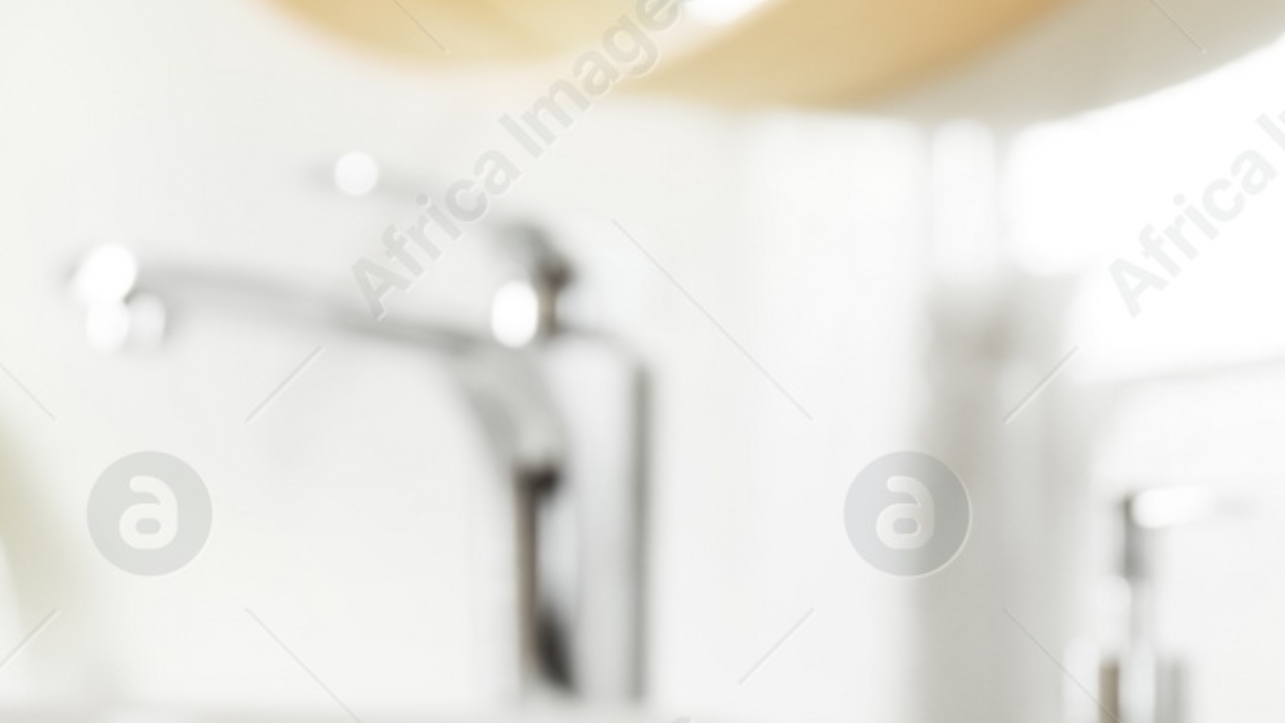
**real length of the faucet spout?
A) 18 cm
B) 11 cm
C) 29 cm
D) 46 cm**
A

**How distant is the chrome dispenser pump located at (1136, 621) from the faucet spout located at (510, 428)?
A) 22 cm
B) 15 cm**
A

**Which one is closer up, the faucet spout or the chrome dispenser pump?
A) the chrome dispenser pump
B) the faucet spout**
A

